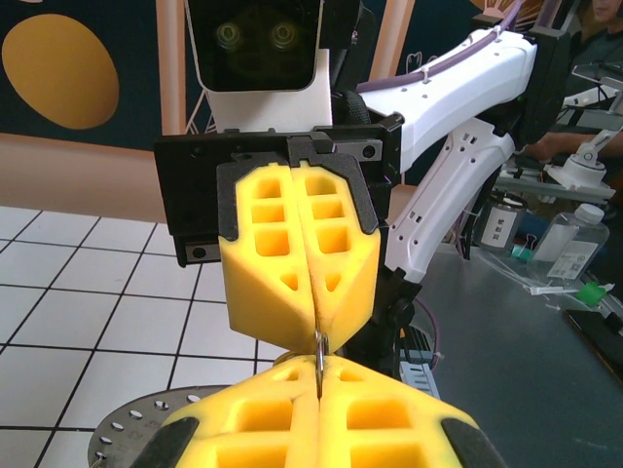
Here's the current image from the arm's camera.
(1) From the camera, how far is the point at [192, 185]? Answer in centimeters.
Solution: I'd say 15.8 centimeters.
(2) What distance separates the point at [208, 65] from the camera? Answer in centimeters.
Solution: I'd estimate 13.8 centimeters.
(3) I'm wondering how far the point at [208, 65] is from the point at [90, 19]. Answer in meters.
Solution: My estimate is 0.609 meters.
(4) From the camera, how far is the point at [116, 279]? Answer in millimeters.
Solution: 579 millimeters, roughly.
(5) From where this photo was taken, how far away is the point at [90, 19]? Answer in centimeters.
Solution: Its depth is about 59.0 centimeters.
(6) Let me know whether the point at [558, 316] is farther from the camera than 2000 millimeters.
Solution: no
